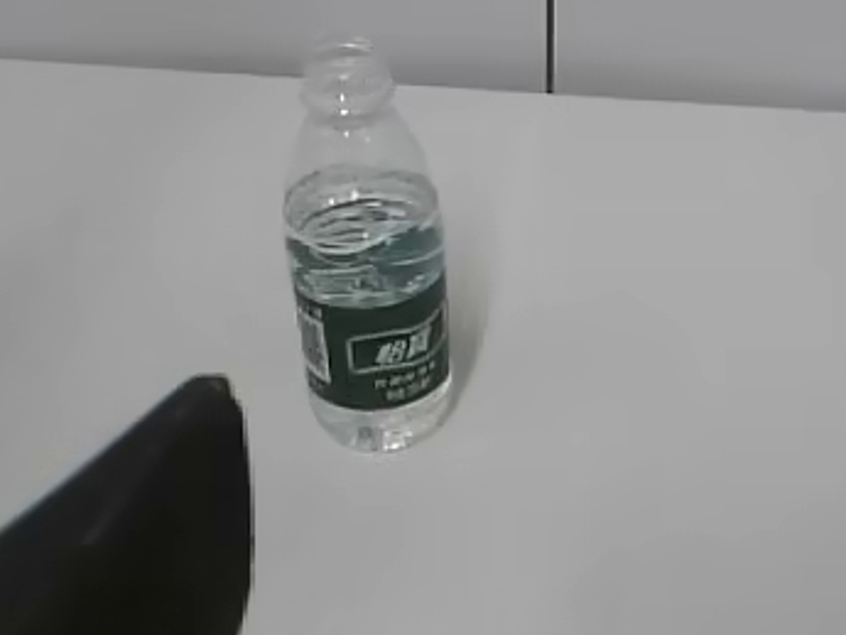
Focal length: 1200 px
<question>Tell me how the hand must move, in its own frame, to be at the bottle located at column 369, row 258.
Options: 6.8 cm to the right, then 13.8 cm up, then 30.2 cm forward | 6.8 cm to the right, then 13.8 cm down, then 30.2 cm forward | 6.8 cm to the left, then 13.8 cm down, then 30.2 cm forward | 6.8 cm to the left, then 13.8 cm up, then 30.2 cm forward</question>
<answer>6.8 cm to the left, then 13.8 cm down, then 30.2 cm forward</answer>
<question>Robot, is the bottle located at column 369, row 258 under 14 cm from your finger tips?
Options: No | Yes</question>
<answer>No</answer>
